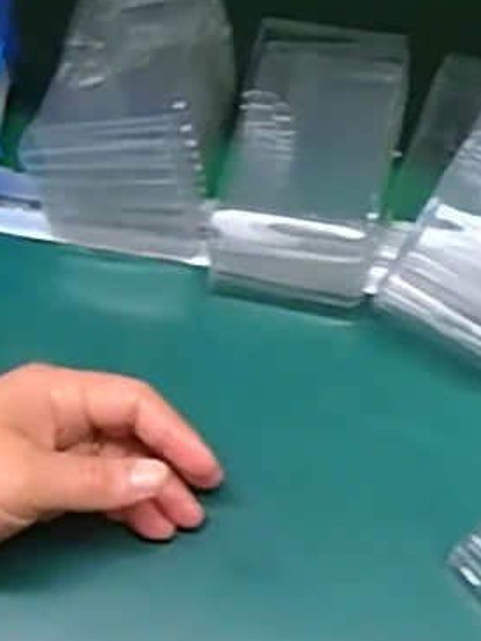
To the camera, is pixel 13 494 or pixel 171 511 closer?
pixel 13 494

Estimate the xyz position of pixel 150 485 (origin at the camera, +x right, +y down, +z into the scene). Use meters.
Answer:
(-0.034, 0.063, 0.401)

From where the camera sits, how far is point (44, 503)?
38.6cm

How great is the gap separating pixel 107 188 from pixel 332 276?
11.2 cm

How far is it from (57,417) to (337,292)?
14.9 centimetres

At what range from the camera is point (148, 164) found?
0.476m

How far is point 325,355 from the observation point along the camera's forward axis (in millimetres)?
481

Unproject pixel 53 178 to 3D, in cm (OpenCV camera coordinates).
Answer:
(-8.7, -6.6, 48.8)

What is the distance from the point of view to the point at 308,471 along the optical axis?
0.453m

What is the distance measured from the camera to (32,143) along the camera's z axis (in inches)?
19.34

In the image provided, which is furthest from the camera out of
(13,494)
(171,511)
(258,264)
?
(258,264)

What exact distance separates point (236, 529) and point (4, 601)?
9.9 cm

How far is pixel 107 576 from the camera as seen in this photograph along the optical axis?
1.420ft

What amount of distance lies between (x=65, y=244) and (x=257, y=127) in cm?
11.0

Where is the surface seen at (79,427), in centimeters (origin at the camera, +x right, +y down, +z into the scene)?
(-6.3, 4.2, 41.4)

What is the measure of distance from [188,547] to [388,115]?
22.7 centimetres

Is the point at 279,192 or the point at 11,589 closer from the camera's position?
the point at 11,589

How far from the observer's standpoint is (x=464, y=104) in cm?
52.6

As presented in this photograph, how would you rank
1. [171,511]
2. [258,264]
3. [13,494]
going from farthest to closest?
[258,264], [171,511], [13,494]

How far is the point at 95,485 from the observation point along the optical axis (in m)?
0.393

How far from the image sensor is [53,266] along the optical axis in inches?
20.44

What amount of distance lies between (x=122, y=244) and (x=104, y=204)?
25 mm

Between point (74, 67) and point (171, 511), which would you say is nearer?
point (171, 511)
